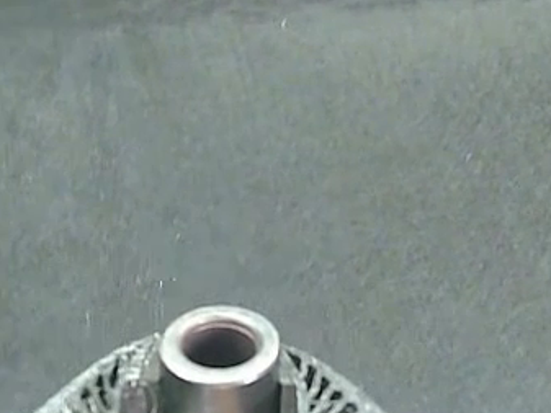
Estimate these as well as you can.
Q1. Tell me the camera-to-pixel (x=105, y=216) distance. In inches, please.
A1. 10.3 inches

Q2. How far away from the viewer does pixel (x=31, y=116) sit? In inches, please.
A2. 10.4 inches

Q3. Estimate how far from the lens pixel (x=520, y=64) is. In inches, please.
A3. 13.7 inches

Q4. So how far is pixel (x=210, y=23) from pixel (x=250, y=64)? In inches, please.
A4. 0.9 inches

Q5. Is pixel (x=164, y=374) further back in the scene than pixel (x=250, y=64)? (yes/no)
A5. No

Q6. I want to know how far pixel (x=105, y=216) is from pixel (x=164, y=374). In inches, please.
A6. 5.8 inches

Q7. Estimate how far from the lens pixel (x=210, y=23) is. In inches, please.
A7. 11.9 inches

